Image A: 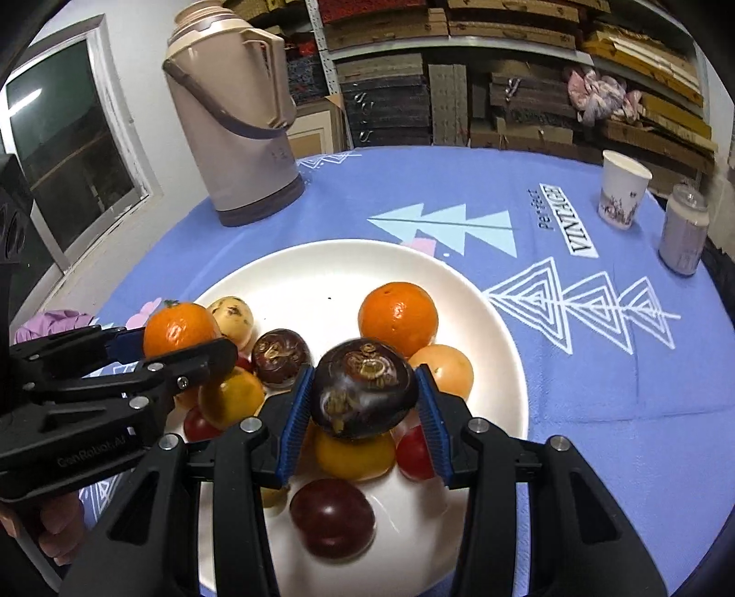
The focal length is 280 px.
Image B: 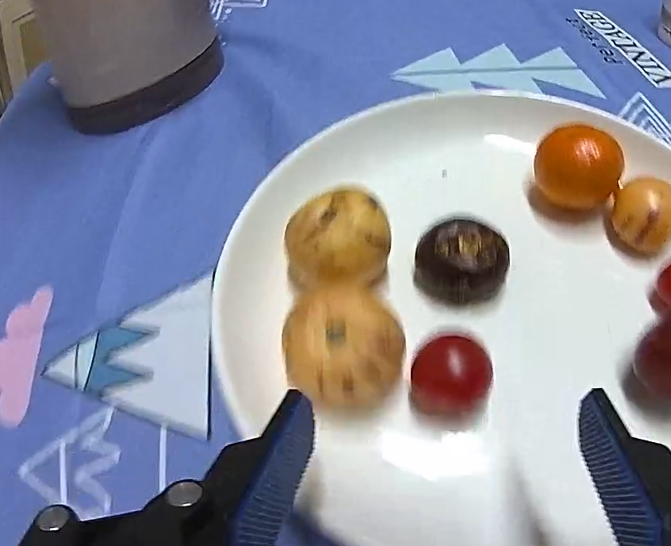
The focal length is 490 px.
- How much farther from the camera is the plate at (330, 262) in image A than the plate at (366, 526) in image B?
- 0.092m
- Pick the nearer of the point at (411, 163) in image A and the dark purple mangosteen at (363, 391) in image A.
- the dark purple mangosteen at (363, 391) in image A
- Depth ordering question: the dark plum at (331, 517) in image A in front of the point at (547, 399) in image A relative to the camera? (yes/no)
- yes
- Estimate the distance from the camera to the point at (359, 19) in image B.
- 0.434m
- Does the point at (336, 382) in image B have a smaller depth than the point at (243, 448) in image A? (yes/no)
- no
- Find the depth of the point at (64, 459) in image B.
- 0.198m
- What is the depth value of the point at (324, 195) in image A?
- 0.390m
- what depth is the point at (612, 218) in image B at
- 0.213m
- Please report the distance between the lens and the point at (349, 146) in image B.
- 0.259m
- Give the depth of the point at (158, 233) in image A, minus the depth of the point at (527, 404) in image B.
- 0.890m
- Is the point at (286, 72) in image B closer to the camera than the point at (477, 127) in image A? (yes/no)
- yes
